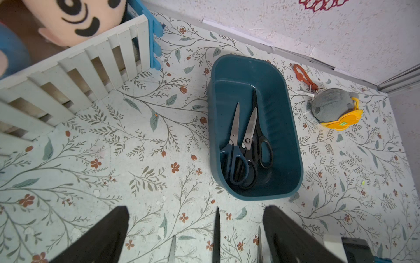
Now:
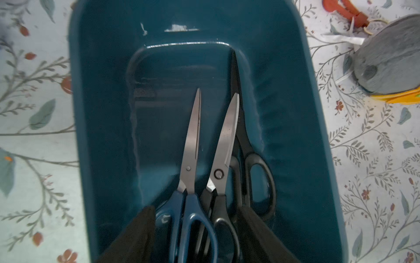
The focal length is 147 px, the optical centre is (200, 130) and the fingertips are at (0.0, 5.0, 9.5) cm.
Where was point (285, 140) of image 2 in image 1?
[278, 137]
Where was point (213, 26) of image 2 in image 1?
[246, 77]
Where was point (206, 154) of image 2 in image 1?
[241, 132]
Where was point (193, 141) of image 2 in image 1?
[237, 124]
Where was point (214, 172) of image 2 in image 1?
[245, 139]
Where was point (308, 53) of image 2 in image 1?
[288, 96]
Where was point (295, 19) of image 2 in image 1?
[282, 80]
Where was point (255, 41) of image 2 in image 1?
[266, 86]
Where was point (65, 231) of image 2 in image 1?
[175, 153]
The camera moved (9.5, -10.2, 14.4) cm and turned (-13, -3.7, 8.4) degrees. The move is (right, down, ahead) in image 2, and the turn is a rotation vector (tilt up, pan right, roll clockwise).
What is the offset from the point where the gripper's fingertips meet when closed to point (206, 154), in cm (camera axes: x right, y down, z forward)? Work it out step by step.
Match in image 1: (241, 132)
Lens distortion: small
Without the rotation = (241, 132) rotated by (13, 3.7, -8.4) degrees = (250, 91)
Disparity in y = 91 − 154 = -63 px
Pixels from centre = 91 − 130 = -39 px
Depth = (focal length × move down − pixels from centre × move ahead) ÷ disparity = (147 × (-10.2) − (-39) × 14.4) ÷ (-63) = (-1499.4 − (-561.6)) ÷ (-63) = -937.8 ÷ (-63) = 14.9 cm
Right of the camera = (x − centre x) × depth ÷ focal length = (206 − 200) × 14.9 ÷ 147 = 0.6 cm
Down from the camera = (y − centre y) × depth ÷ focal length = (154 − 130) × 14.9 ÷ 147 = 2.4 cm
From the fingertips = (right, down, depth) − fingertips = (0.6, 2.4, 14.9) − (0.0, 5.0, 9.5) = (0.6, -2.6, 5.4) cm
Between the fingers? no
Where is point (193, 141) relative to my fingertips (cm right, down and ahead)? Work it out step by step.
Match in image 1: (237, 124)
Lens distortion: small
Without the rotation = (237, 124) rotated by (13, 3.7, -8.4) degrees = (245, 83)
Disparity in y = 83 − 141 = -58 px
Pixels from centre = 83 − 130 = -47 px
Depth = (focal length × move down − pixels from centre × move ahead) ÷ disparity = (147 × (-10.2) − (-47) × 14.4) ÷ (-58) = (-1499.4 − (-676.8)) ÷ (-58) = -822.6 ÷ (-58) = 14.2 cm
Right of the camera = (x − centre x) × depth ÷ focal length = (193 − 200) × 14.2 ÷ 147 = -0.7 cm
Down from the camera = (y − centre y) × depth ÷ focal length = (141 − 130) × 14.2 ÷ 147 = 1.1 cm
From the fingertips = (right, down, depth) − fingertips = (-0.7, 1.1, 14.2) − (0.0, 5.0, 9.5) = (-0.7, -3.9, 4.7) cm
Between the fingers? no
